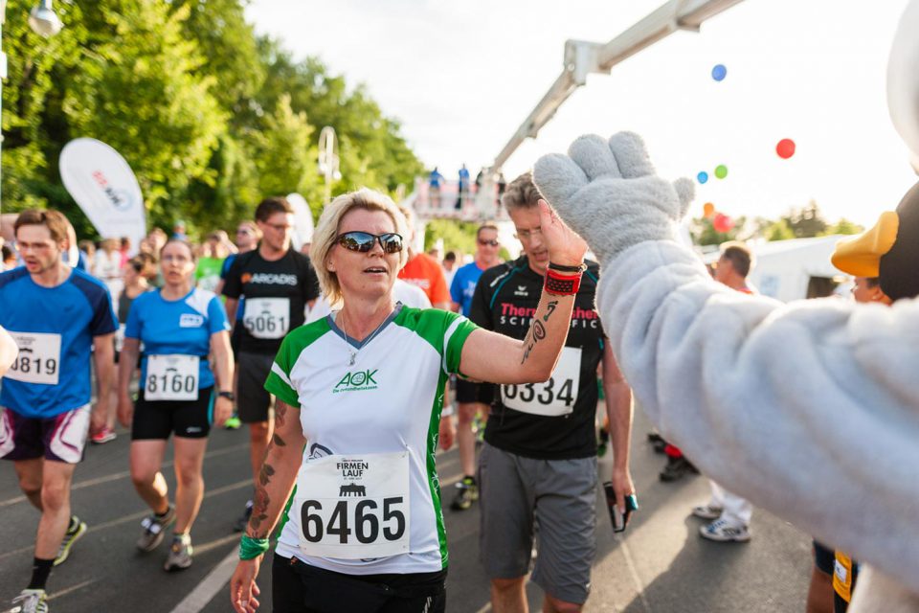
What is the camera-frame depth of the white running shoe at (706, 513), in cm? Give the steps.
Edge pixels: (691, 509), (721, 514)
Actual size parallel to the image plane ≈ 25.0 cm
Size in pixels = √((721 − 691)² + (514 − 509)²) = 30 px
Focal length ≈ 590 px
Distance = focal length × actual size / size in pixels = 590 × 25.0 / 30 = 491.7 cm
